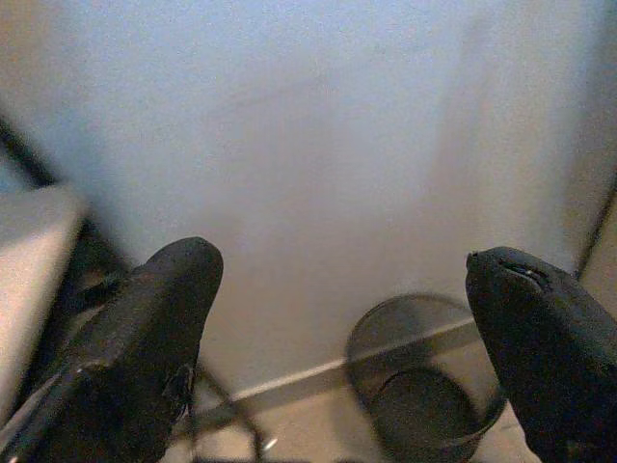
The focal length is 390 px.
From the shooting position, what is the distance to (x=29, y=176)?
385 mm

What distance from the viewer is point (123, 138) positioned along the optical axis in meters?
0.42

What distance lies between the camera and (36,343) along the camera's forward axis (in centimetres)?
29.6

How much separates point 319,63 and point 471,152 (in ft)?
0.86

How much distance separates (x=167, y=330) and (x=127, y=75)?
392mm

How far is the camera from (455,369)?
2.764 feet

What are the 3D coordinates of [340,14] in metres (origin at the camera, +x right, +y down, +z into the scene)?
(0.030, -0.220, 0.399)

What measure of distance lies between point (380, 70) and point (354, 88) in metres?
0.04

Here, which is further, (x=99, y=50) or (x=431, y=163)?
(x=431, y=163)

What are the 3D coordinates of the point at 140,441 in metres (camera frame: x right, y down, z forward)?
(-0.028, 0.035, 0.065)

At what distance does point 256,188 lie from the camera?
1.660 feet

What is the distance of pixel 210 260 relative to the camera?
9.3cm

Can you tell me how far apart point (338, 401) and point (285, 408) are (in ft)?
0.39

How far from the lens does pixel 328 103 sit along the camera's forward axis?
0.46 m

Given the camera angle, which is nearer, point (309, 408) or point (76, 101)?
point (76, 101)

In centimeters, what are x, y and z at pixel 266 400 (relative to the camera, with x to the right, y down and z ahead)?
(-9.8, 36.8, 85.2)

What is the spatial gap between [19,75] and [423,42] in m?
0.41

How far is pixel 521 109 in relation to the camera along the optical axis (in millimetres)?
522

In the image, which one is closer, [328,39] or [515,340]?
[515,340]

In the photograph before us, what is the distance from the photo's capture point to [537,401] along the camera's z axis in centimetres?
7.1

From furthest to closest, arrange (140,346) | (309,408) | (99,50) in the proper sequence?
(309,408), (99,50), (140,346)

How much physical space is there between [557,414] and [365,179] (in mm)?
486

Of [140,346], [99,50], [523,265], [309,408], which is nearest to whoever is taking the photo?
[140,346]
